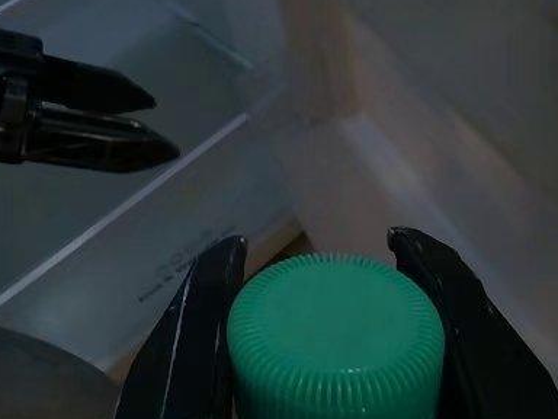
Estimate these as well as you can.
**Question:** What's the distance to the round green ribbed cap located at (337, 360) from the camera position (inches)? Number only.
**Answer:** 2.7

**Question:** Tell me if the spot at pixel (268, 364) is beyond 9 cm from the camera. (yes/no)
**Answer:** No

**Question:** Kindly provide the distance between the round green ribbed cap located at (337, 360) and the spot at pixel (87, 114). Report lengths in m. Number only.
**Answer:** 0.257

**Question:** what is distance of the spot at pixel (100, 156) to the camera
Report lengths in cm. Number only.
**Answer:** 29.8

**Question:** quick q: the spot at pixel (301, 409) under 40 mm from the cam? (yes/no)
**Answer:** No

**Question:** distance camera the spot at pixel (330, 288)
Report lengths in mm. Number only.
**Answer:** 80

